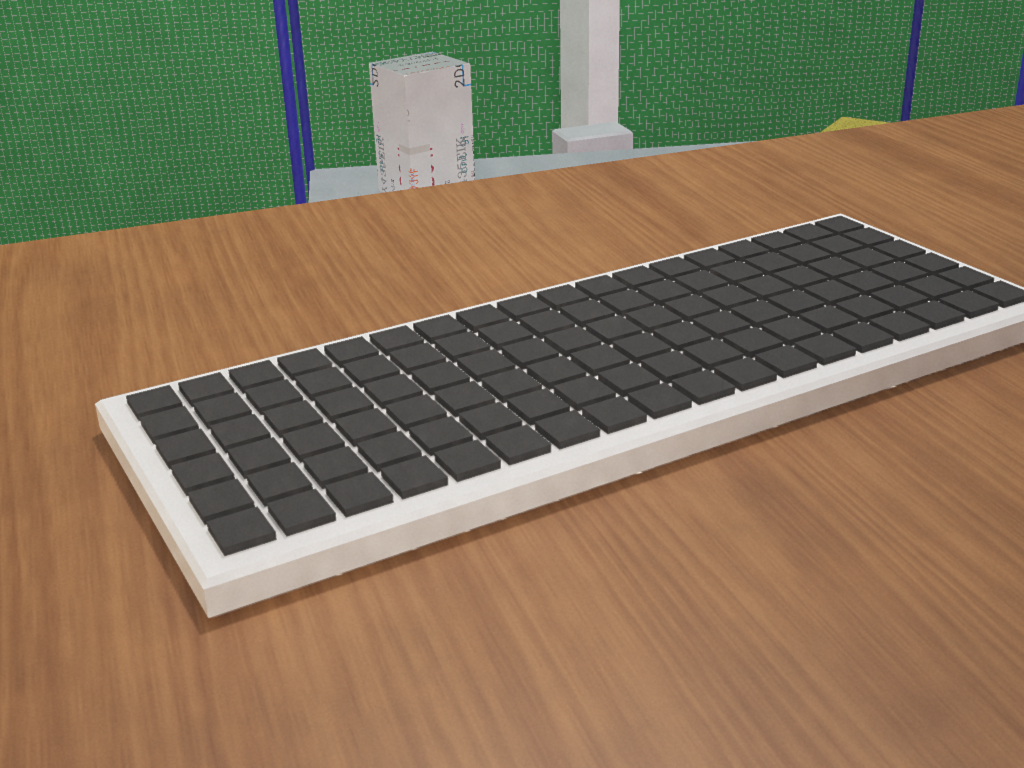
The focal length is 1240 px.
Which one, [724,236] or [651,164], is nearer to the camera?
[724,236]

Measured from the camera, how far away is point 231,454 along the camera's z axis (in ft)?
1.335

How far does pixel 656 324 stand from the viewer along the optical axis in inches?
19.20

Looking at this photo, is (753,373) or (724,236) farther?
(724,236)

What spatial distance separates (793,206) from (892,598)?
336mm

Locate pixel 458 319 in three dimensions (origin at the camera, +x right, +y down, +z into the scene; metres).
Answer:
(-0.022, -0.026, 0.502)

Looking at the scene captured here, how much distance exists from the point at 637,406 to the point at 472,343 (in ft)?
0.251

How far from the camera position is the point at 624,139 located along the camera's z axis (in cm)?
213.9

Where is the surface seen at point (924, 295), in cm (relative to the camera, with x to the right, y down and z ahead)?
(16.9, -3.6, 50.9)

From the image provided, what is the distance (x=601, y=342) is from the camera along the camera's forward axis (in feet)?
1.563

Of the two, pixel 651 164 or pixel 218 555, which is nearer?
pixel 218 555

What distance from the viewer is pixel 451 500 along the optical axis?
0.385 metres

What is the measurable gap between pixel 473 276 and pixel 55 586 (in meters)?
0.263

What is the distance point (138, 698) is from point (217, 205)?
2374 mm

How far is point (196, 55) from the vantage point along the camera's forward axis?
2457 mm

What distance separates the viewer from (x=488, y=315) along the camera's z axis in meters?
0.499

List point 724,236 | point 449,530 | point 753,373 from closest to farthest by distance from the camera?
point 449,530, point 753,373, point 724,236

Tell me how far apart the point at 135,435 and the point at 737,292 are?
0.803 feet

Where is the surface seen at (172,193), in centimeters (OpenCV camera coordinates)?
(-70.3, -39.4, 257.7)

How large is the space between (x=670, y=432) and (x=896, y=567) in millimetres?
87

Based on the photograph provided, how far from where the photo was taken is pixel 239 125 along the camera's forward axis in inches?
99.64

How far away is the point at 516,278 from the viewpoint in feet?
1.892

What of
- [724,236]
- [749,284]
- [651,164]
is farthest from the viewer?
[651,164]
